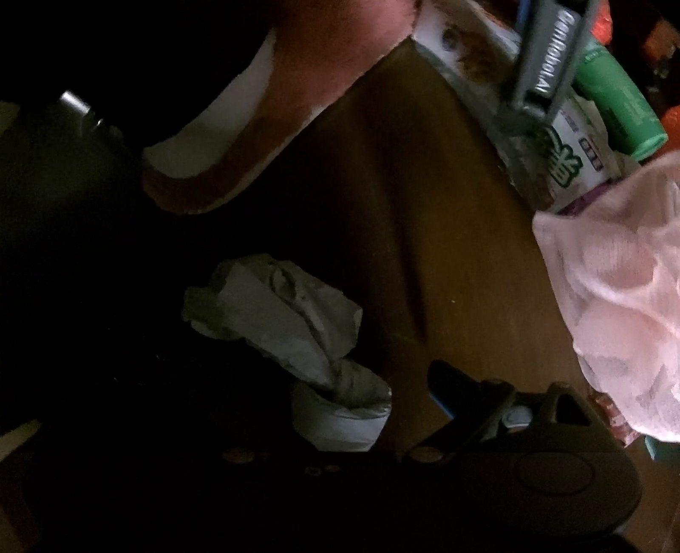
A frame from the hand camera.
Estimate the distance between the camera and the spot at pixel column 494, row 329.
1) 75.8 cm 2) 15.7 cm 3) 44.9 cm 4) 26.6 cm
2) 15.7 cm
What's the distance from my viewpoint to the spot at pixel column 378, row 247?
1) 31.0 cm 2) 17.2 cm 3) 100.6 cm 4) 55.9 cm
2) 17.2 cm
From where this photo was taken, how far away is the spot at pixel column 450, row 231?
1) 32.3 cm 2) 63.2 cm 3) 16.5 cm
3) 16.5 cm
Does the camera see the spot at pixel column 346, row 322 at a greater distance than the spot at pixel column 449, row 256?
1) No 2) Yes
1) No
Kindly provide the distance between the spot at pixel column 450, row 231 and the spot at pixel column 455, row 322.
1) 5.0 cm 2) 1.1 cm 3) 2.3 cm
1) 5.0 cm
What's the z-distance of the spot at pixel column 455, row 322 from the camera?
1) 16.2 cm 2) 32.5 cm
1) 16.2 cm
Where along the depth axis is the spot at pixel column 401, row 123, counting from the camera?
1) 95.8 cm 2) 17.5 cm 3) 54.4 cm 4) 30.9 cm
2) 17.5 cm
